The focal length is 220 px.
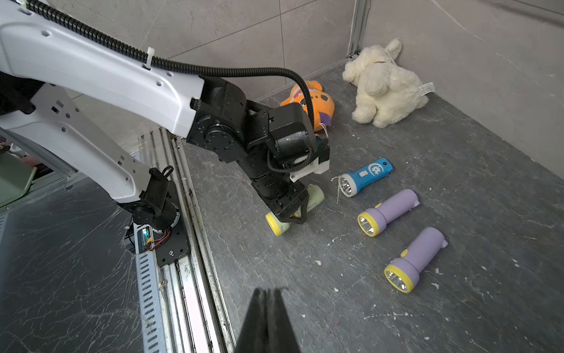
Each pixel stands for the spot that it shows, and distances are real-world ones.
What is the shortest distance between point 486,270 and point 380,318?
202 millimetres

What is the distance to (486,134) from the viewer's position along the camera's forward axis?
1.816 ft

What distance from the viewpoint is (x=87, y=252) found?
497 mm

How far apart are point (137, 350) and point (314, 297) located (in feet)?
1.078

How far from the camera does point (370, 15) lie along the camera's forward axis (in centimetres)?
73.4

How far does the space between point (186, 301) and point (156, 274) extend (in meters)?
0.088

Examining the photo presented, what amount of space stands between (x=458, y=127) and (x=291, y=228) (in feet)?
1.563

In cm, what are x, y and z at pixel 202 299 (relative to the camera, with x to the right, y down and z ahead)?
(-15.4, 22.1, 43.1)

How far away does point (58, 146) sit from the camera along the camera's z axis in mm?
273

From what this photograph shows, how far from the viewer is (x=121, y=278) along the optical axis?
46.1cm

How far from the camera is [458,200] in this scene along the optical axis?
480 millimetres

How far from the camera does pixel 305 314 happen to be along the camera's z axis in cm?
40.2

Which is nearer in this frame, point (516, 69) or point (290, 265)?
point (290, 265)

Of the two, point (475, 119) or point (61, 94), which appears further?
point (475, 119)

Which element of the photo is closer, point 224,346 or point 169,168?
point 224,346

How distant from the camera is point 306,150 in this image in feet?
0.915

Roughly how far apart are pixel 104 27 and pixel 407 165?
2.456 ft

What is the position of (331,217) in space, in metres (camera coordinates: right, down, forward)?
(0.104, 0.081, 0.489)

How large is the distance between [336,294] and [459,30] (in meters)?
0.612

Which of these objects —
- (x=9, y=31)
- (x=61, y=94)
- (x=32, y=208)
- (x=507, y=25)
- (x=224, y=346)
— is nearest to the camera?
(x=9, y=31)

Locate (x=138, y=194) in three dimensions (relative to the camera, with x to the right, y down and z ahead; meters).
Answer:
(-0.258, 0.029, 0.388)

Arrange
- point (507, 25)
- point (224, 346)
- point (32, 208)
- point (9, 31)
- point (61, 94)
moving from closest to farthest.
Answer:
point (9, 31) < point (61, 94) < point (224, 346) < point (507, 25) < point (32, 208)

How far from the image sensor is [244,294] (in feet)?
1.401
